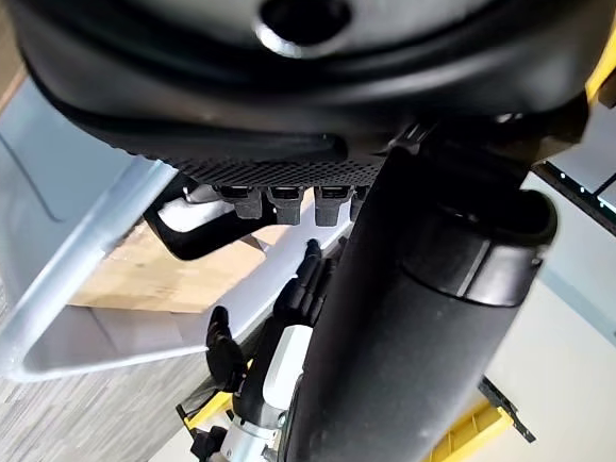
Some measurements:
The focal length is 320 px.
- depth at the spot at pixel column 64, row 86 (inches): 2
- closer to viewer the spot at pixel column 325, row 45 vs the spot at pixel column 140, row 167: spot at pixel column 325, row 45
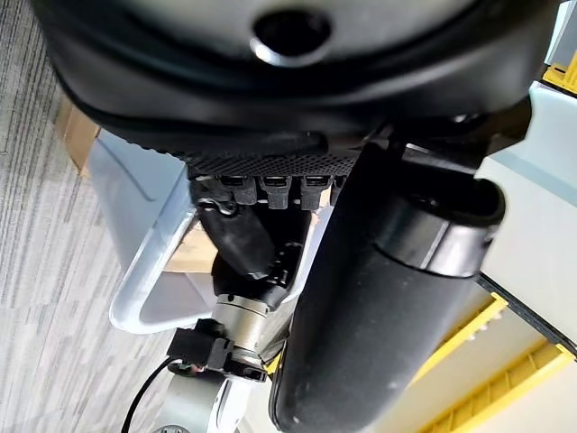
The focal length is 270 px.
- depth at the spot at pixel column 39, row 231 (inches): 23
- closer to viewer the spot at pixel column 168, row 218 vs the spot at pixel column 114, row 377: spot at pixel column 168, row 218
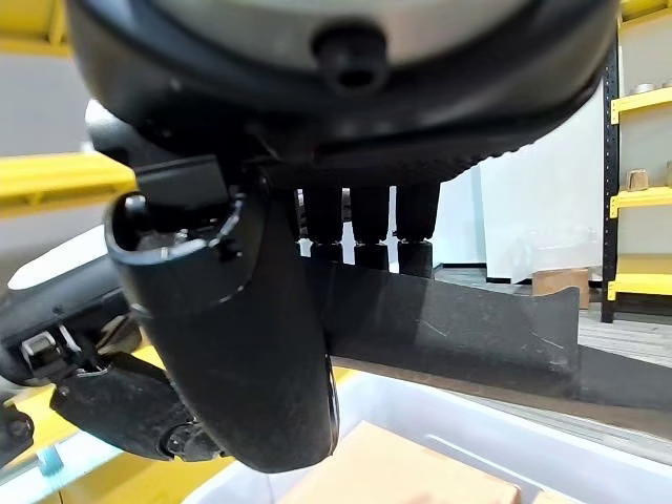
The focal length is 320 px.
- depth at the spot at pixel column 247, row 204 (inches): 2
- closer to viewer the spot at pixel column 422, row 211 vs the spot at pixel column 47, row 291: spot at pixel column 422, row 211
